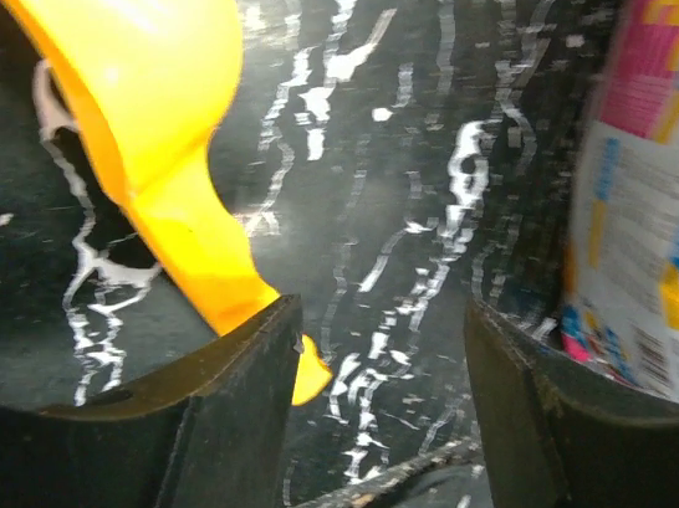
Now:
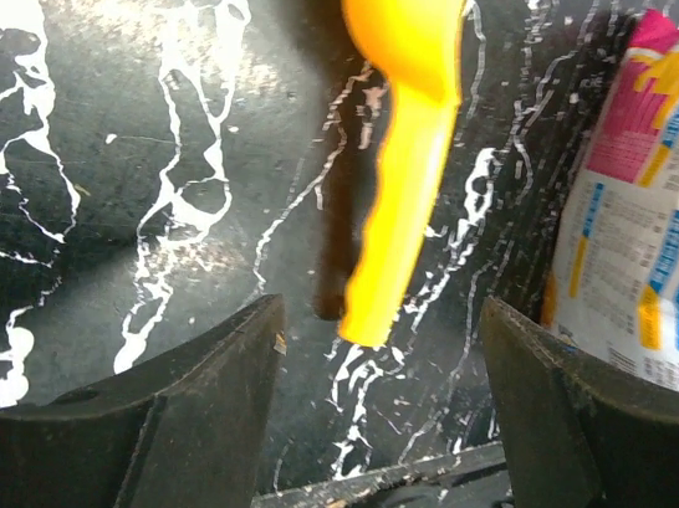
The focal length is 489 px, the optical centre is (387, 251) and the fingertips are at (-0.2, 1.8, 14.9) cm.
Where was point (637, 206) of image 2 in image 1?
[654, 168]
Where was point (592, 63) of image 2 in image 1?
out of view
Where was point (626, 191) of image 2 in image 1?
[642, 149]
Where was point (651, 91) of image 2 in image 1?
[666, 22]
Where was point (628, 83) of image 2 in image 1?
[640, 14]
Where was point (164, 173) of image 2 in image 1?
[80, 240]
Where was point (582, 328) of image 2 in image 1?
[605, 303]
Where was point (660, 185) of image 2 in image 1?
out of view
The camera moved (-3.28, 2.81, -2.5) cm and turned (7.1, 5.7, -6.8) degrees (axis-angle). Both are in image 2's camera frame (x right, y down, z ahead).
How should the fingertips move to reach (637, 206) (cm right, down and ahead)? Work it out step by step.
Match in image 1: (654, 168)
Lens distortion: small
With the camera's turn undone = (654, 168) rotated by (-7.1, -5.7, 6.8) degrees = (596, 259)
Shift in y = 259 − 206 = 53 px
Pixels from centre = 259 − 251 = 8 px
Depth = (focal length × move down − pixels from centre × move ahead) ÷ shift = (489 × 2.81 − 8 × (-2.5)) ÷ 53 = (1374.09 − (-20)) ÷ 53 = 1394.09 ÷ 53 = 26.3 cm
Right of the camera = (x − centre x) × depth ÷ focal length = (637 − 387) × 26.3 ÷ 489 = 13.4 cm
Down from the camera = (y − centre y) × depth ÷ focal length = (206 − 251) × 26.3 ÷ 489 = -2.4 cm
Offset = (right, down, depth) − fingertips = (13.4, -2.4, 26.3) − (-0.2, 1.8, 14.9) = (13.6, -4.2, 11.4) cm
Would the fingertips close on that exact spot? no
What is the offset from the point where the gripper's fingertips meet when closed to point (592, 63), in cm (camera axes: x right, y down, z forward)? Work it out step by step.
Match in image 1: out of view, so can't triangulate
Depth ≈ 31.1 cm
Right of the camera ≈ 13.2 cm
Down from the camera ≈ -12.1 cm
Offset = (right, down, depth) − fingertips = (13.2, -12.1, 31.1) − (-0.2, 1.8, 14.9) = (13.4, -13.9, 16.2) cm
Would the fingertips close on that exact spot? no
